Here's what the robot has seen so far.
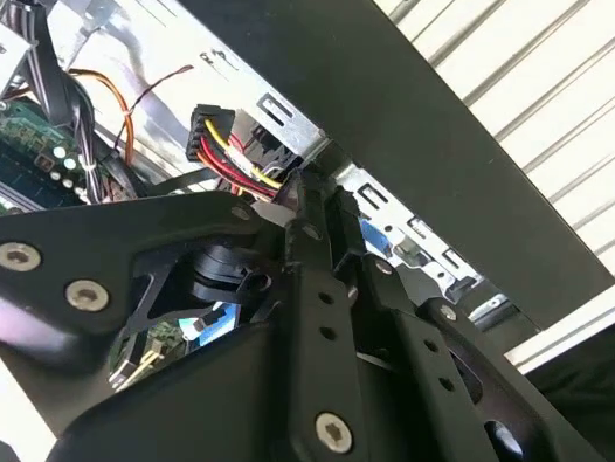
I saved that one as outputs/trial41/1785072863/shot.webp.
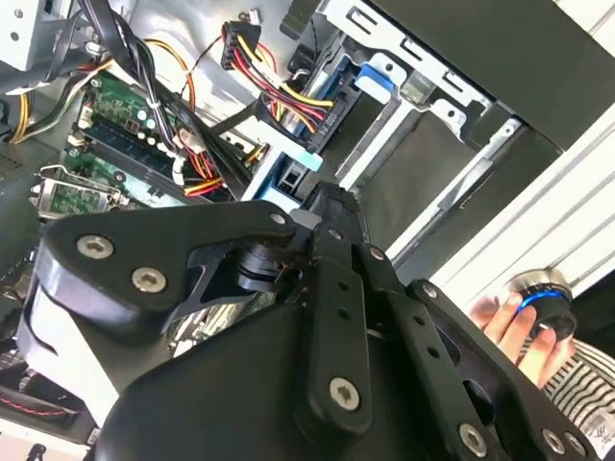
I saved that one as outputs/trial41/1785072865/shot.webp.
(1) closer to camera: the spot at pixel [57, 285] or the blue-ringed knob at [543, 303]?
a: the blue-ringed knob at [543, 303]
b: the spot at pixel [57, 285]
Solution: b
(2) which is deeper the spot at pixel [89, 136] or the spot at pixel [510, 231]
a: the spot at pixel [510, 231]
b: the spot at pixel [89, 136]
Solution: a
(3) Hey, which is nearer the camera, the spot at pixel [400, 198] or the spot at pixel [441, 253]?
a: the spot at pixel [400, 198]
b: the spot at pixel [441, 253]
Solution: b
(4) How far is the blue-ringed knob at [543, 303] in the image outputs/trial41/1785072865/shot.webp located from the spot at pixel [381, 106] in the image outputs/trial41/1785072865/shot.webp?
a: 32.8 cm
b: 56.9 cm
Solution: a
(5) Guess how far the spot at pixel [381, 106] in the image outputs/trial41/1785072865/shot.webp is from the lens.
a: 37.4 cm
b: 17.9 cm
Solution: b
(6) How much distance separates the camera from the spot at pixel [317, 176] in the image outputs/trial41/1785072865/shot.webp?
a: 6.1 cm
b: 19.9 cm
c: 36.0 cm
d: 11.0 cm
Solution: b
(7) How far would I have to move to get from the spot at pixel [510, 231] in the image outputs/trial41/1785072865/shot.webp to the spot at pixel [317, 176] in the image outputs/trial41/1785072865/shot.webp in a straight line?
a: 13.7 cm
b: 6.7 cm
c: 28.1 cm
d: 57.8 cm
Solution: c
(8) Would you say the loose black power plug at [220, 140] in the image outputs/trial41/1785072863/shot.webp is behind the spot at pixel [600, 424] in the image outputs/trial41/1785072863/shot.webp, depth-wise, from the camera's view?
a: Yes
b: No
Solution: b
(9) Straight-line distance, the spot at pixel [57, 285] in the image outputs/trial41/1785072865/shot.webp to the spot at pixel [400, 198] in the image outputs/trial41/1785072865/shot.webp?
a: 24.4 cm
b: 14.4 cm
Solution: a
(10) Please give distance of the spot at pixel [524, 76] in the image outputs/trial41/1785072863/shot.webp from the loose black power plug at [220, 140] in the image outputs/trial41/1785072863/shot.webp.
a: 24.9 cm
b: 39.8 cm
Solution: a
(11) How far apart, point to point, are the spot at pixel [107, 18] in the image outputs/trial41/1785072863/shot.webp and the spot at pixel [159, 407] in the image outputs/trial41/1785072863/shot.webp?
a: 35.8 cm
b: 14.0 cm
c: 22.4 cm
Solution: c
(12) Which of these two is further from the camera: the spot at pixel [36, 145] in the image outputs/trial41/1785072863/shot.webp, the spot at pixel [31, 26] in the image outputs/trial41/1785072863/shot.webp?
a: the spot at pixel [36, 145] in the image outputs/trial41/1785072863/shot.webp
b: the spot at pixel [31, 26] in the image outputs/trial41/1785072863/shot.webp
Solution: a
